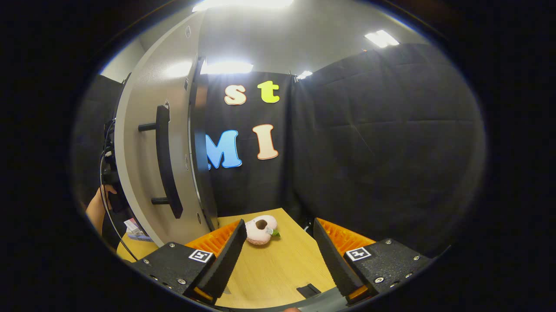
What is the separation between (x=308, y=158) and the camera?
903 mm

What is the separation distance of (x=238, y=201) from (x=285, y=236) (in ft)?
1.599

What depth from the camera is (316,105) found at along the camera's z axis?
840 millimetres

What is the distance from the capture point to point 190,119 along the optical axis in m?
0.343

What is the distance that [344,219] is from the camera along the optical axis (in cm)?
64.4

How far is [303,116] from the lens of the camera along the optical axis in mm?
943

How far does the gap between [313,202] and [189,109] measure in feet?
2.823

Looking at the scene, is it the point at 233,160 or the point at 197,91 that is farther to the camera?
the point at 233,160

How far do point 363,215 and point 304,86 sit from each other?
1.050 m

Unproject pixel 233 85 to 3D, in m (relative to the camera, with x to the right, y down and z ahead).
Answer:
(-0.368, -0.676, 0.925)

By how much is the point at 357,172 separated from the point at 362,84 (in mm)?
541

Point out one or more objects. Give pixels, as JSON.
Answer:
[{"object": "door handle", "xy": [167, 166]}, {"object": "wooden table", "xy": [278, 268]}, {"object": "pink plush ring", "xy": [259, 224]}]

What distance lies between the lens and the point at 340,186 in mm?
692

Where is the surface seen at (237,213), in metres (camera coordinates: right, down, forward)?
(-0.298, 0.445, 0.898)

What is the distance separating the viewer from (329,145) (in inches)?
29.97

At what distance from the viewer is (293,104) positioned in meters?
1.016

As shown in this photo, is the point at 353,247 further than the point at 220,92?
No

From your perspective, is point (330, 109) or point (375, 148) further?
point (330, 109)
